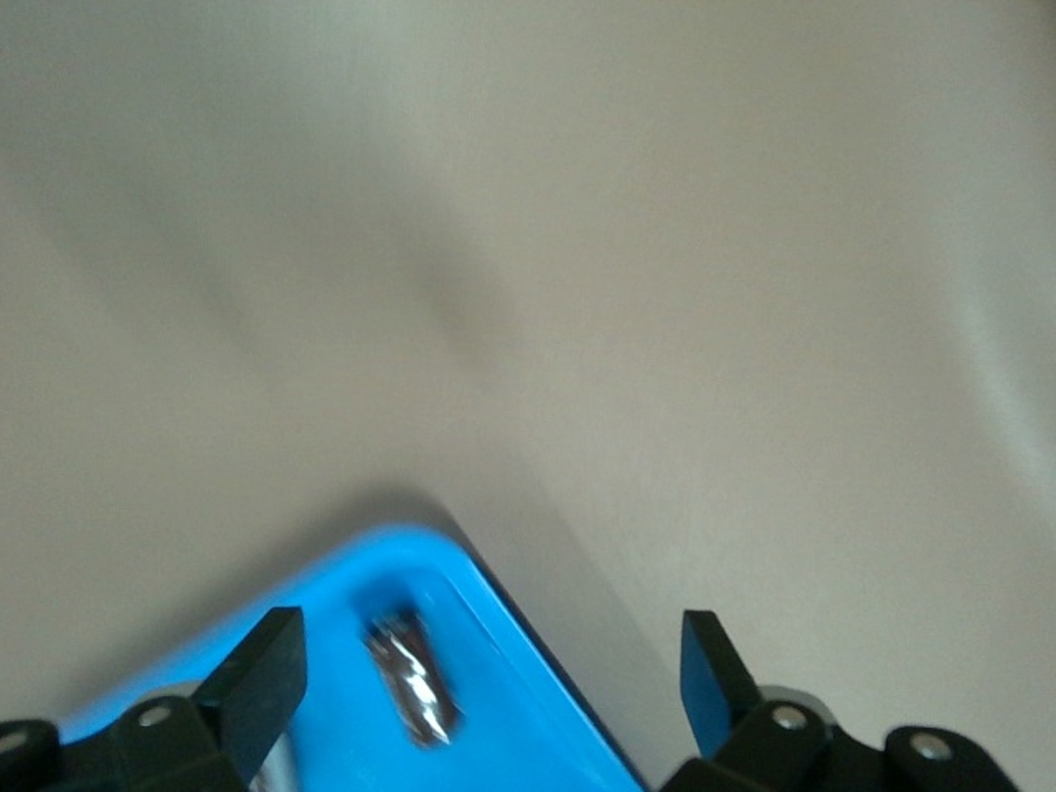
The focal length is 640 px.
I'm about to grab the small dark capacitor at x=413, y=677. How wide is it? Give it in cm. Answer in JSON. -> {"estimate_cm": 2.4}
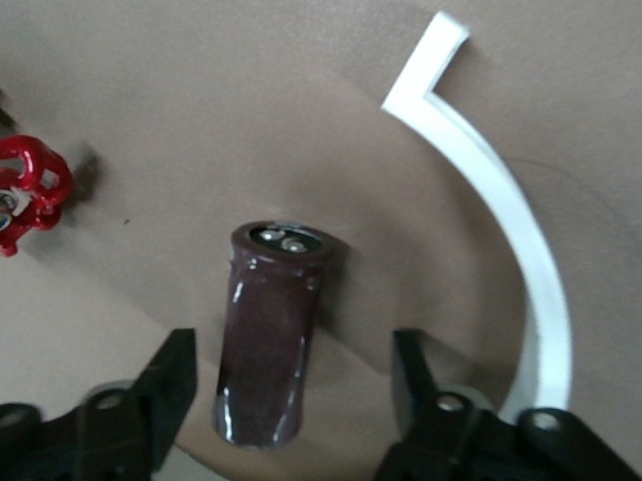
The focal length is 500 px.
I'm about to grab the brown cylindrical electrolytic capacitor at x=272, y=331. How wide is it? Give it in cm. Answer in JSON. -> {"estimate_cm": 2.5}
